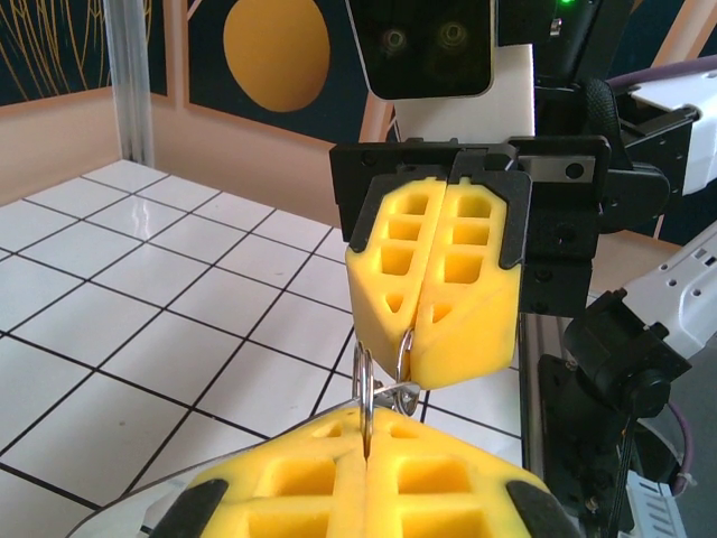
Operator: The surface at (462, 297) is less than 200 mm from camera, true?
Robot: Yes.
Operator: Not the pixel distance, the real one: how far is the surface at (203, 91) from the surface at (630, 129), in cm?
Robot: 69 cm.
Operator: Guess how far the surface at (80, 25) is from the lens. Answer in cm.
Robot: 65 cm.
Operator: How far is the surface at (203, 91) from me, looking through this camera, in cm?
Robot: 74 cm.
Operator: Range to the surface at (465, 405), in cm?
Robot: 46 cm.
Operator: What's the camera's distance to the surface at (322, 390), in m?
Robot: 0.44 m.
